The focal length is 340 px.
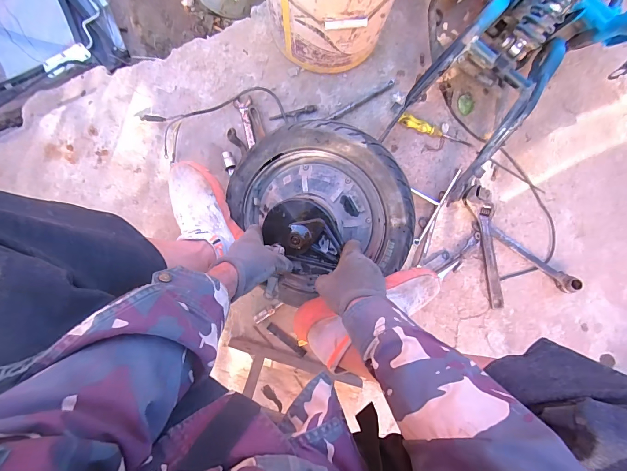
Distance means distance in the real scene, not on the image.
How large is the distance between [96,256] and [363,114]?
0.639 metres

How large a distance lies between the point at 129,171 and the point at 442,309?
78.0 cm

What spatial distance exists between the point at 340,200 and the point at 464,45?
39.8cm

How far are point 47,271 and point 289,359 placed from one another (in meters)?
0.524

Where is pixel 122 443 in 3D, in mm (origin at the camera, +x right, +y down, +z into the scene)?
(-141, 154, 249)

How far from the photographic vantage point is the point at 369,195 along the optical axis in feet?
1.956

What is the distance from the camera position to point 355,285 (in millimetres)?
452

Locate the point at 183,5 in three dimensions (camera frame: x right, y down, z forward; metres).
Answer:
(-0.363, -0.644, 0.943)

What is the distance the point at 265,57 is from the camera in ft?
2.609

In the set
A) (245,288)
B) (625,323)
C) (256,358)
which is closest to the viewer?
(245,288)

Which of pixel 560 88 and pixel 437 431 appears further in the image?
pixel 560 88

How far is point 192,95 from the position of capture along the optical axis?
0.775 metres

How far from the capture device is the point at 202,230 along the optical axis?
0.573 meters

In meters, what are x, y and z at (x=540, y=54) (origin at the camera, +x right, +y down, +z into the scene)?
(0.496, -0.395, 0.732)

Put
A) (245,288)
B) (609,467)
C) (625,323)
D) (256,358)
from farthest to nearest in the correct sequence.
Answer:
(625,323) > (256,358) > (245,288) > (609,467)

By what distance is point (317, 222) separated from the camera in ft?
1.729

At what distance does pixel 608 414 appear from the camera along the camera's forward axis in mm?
312

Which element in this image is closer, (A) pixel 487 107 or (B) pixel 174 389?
(B) pixel 174 389

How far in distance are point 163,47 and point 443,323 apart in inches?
40.79

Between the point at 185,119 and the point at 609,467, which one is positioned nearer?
the point at 609,467

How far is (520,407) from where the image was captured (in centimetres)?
33.5

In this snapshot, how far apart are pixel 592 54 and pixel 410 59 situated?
1.511 feet

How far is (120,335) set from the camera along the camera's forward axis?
289 mm
